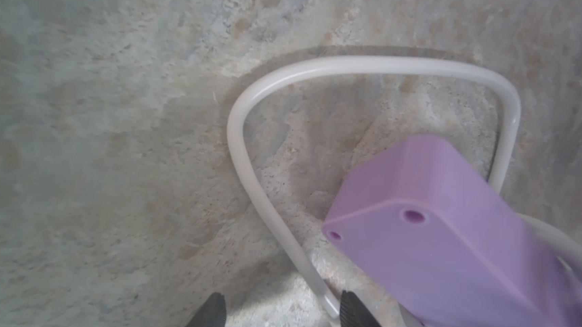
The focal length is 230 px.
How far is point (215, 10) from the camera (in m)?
0.09
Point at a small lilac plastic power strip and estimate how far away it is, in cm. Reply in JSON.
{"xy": [418, 220], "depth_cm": 6.4}
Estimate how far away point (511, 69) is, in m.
0.14
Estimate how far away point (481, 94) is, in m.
0.13
